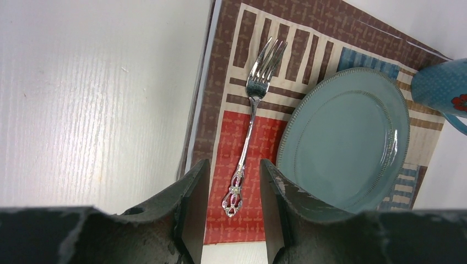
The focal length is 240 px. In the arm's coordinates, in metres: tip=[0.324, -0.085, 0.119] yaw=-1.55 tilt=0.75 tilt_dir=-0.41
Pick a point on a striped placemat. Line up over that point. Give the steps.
Striped placemat: pixel (337, 43)
Spot straight below the gripper: (197, 130)
Gap right in the image ~ 0.173 m
Gap up in the image ~ 0.093 m
Image right, in the arm's axes = (cos(yaw), sin(yaw)) = (cos(-1.55), sin(-1.55)) = (0.021, -1.000)
Image up, in the arm's axes = (-sin(yaw), cos(yaw)) = (1.000, 0.021)
Move = gap right * image right + gap up * image up = 0.173 * (0.021, -1.000) + 0.093 * (1.000, 0.021) = (0.097, -0.171) m
Target = tip + move = (0.324, -0.085) + (0.097, -0.171) = (0.421, -0.256) m
Distance to move = sqrt(0.097**2 + (-0.171)**2) = 0.197 m
Lined up to begin with (within 0.02 m)? 0.197 >= 0.02, so no
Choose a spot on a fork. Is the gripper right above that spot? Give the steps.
Fork: pixel (263, 70)
Spot straight below the gripper: (197, 130)
Gap right in the image ~ 0.073 m
Gap up in the image ~ 0.061 m
Image right, in the arm's axes = (cos(yaw), sin(yaw)) = (cos(-1.55), sin(-1.55)) = (0.021, -1.000)
Image up, in the arm's axes = (-sin(yaw), cos(yaw)) = (1.000, 0.021)
Move = gap right * image right + gap up * image up = 0.073 * (0.021, -1.000) + 0.061 * (1.000, 0.021) = (0.063, -0.072) m
Target = tip + move = (0.324, -0.085) + (0.063, -0.072) = (0.387, -0.157) m
Distance to move = sqrt(0.063**2 + (-0.072)**2) = 0.096 m
Lined up (within 0.02 m)? 0.096 >= 0.02, so no
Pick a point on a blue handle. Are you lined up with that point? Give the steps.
Blue handle: pixel (454, 121)
Spot straight below the gripper: (197, 130)
Gap right in the image ~ 0.371 m
Gap up in the image ~ -0.010 m (as if seen from straight overhead; perspective puts the point's pixel above the landing spot)
Image right, in the arm's axes = (cos(yaw), sin(yaw)) = (cos(-1.55), sin(-1.55)) = (0.021, -1.000)
Image up, in the arm's axes = (-sin(yaw), cos(yaw)) = (1.000, 0.021)
Move = gap right * image right + gap up * image up = 0.371 * (0.021, -1.000) + (-0.010) * (1.000, 0.021) = (-0.002, -0.371) m
Target = tip + move = (0.324, -0.085) + (-0.002, -0.371) = (0.322, -0.456) m
Distance to move = sqrt((-0.002)**2 + (-0.371)**2) = 0.371 m
Lined up (within 0.02 m)? 0.371 >= 0.02, so no
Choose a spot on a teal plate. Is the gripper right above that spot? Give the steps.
Teal plate: pixel (344, 145)
Spot straight below the gripper: (197, 130)
Gap right in the image ~ 0.195 m
Gap up in the image ~ -0.036 m
Image right, in the arm's axes = (cos(yaw), sin(yaw)) = (cos(-1.55), sin(-1.55)) = (0.021, -1.000)
Image up, in the arm's axes = (-sin(yaw), cos(yaw)) = (1.000, 0.021)
Move = gap right * image right + gap up * image up = 0.195 * (0.021, -1.000) + (-0.036) * (1.000, 0.021) = (-0.032, -0.196) m
Target = tip + move = (0.324, -0.085) + (-0.032, -0.196) = (0.292, -0.281) m
Distance to move = sqrt((-0.032)**2 + (-0.196)**2) = 0.199 m
Lined up (within 0.02 m)? 0.199 >= 0.02, so no
